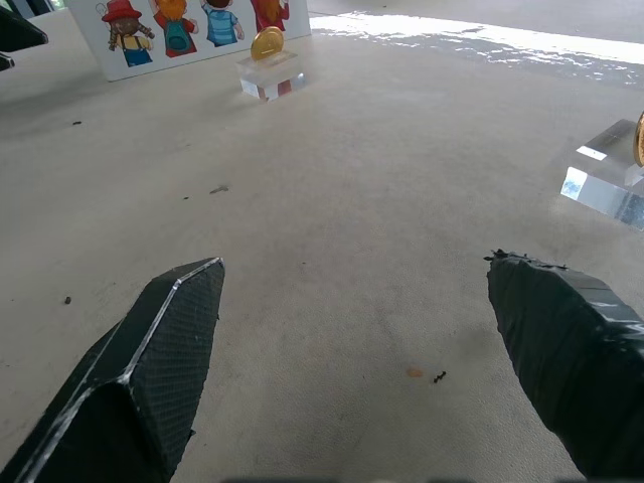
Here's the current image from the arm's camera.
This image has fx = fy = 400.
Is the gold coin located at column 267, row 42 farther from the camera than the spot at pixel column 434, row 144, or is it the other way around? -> The gold coin located at column 267, row 42 is deeper.
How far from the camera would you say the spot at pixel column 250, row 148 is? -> 20.8 cm or so.
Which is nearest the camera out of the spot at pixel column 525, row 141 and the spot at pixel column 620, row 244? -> Pretty sure it's the spot at pixel column 620, row 244.
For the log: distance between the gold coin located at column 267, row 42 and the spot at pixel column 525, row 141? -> 18.8 cm or so.
